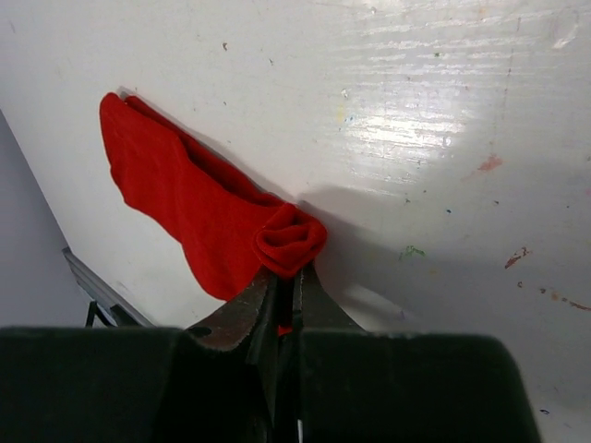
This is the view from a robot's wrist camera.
Would the hand remain short of the red sock following a 2 inches forward move along its axis? (Y/N)
N
For alignment with the red sock, would you move the gripper left or right?
left
